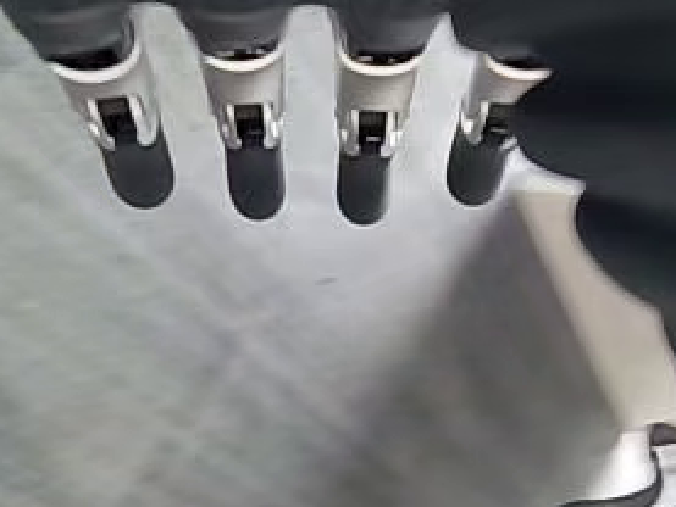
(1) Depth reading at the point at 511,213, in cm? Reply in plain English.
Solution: The camera is 143.8 cm from the point at 511,213.
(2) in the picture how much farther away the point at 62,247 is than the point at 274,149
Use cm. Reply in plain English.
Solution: The point at 62,247 sits 59.6 cm further back.
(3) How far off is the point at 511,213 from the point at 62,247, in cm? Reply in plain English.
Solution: I get 90.2 cm.
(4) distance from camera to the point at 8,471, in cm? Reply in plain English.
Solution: 77.1 cm.
